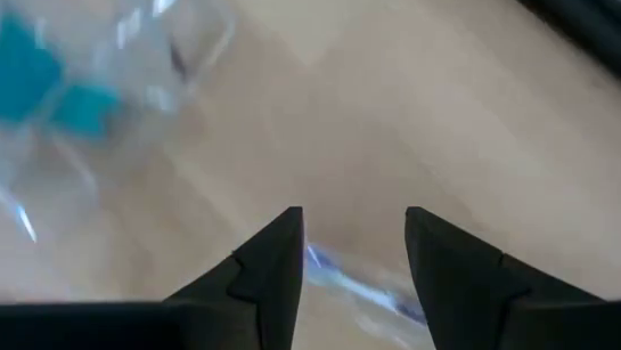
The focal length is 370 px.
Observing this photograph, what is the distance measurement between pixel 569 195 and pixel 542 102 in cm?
4.9

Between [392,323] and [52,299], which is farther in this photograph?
[52,299]

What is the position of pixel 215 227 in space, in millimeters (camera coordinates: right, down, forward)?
(-52, 29, 209)

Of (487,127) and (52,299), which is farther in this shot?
(52,299)

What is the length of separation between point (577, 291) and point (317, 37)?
0.171 meters

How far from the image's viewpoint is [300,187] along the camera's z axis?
0.659 ft

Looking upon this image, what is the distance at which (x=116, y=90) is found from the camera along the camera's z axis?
0.712ft

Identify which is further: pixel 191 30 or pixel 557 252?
pixel 191 30

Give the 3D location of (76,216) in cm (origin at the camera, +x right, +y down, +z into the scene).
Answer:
(-13.7, 2.4, 22.2)

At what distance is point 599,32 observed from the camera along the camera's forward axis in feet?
0.560

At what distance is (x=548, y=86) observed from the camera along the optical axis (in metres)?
0.179

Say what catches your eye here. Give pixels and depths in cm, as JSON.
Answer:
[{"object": "wrapped toothbrush", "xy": [360, 289], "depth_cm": 19.7}]

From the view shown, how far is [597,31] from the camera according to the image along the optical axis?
17.1 centimetres

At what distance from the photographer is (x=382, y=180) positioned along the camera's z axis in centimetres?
19.4

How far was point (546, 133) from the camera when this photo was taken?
0.180m

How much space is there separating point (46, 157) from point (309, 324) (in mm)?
183

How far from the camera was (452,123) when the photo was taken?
7.38 inches

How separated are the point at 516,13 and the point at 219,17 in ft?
0.523
